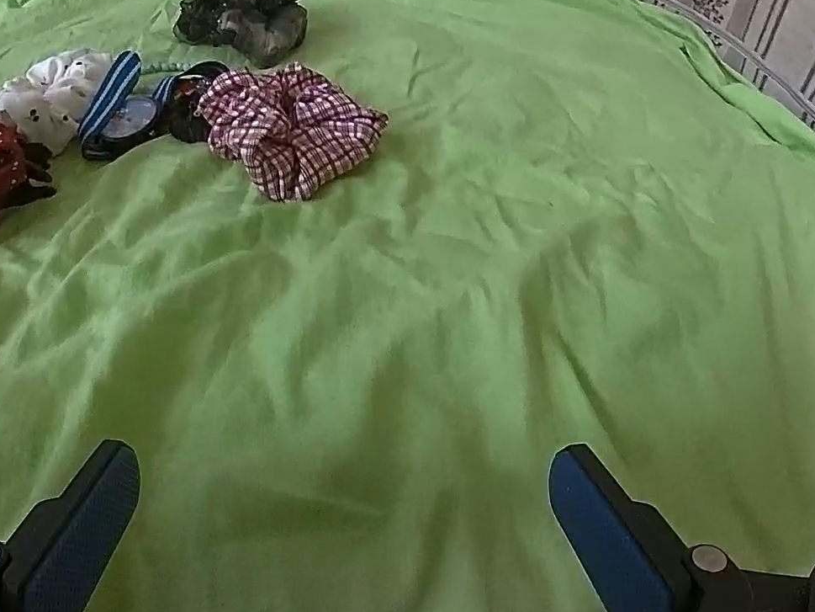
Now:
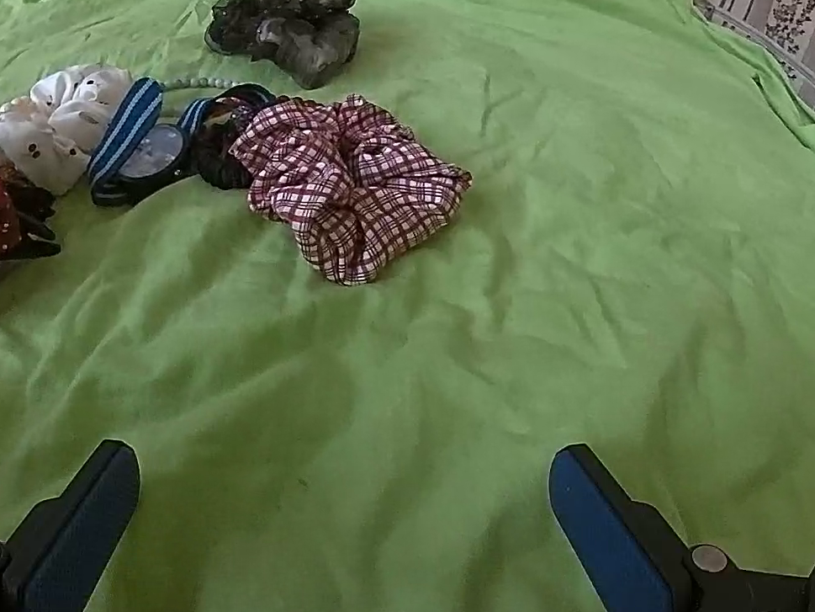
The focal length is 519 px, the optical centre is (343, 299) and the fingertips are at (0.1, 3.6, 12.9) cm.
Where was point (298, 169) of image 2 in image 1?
[246, 114]
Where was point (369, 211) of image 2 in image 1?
[303, 144]
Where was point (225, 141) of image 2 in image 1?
[191, 105]
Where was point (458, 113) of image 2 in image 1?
[389, 80]
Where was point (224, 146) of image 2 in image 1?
[190, 108]
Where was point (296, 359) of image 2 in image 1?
[246, 250]
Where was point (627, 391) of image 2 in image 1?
[519, 266]
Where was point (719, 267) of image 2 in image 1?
[622, 191]
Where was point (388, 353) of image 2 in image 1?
[320, 247]
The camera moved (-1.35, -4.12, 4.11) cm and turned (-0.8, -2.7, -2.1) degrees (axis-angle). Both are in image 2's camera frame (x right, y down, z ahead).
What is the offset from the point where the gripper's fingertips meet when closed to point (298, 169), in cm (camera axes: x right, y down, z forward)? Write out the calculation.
Same point in image 1: (246, 114)
Lens distortion: too large to triangulate
Depth by eye ≈ 17.7 cm
Right of the camera = (x − centre x) × depth ÷ focal length = (298 − 343) × 17.7 ÷ 519 = -1.5 cm
Down from the camera = (y − centre y) × depth ÷ focal length = (169 − 299) × 17.7 ÷ 519 = -4.4 cm
Offset = (right, down, depth) − fingertips = (-1.5, -4.4, 17.7) − (0.1, 3.6, 12.9) = (-1.6, -8.0, 4.8) cm
Between the fingers? no
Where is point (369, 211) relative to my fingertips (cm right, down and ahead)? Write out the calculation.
Same point in image 1: (303, 144)
Lens distortion: too large to triangulate
Depth by eye ≈ 18.1 cm
Right of the camera = (x − centre x) × depth ÷ focal length = (369 − 343) × 18.1 ÷ 519 = 0.9 cm
Down from the camera = (y − centre y) × depth ÷ focal length = (211 − 299) × 18.1 ÷ 519 = -3.1 cm
Offset = (right, down, depth) − fingertips = (0.9, -3.1, 18.1) − (0.1, 3.6, 12.9) = (0.8, -6.7, 5.2) cm
Between the fingers? no
